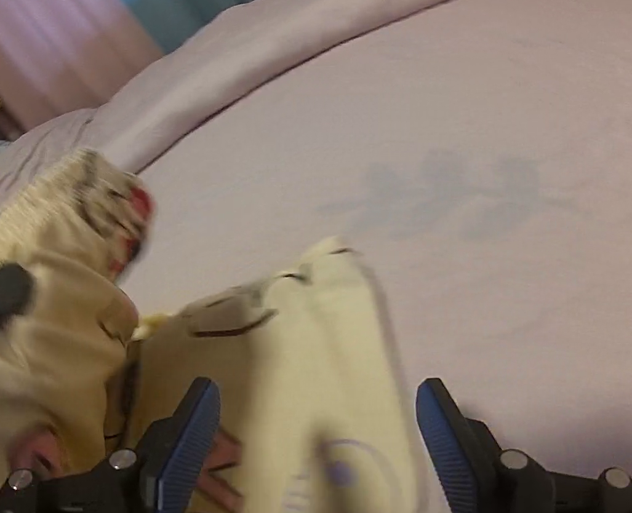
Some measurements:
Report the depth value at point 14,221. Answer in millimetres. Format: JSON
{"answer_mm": 128}
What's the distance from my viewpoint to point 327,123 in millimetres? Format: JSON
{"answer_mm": 374}
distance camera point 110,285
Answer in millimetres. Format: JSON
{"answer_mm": 144}
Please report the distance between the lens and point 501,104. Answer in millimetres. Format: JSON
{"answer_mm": 256}
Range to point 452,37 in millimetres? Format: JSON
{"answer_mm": 383}
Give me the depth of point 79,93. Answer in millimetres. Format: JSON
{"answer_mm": 1259}
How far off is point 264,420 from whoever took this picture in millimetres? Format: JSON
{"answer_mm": 182}
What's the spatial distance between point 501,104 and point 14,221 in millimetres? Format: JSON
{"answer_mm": 323}
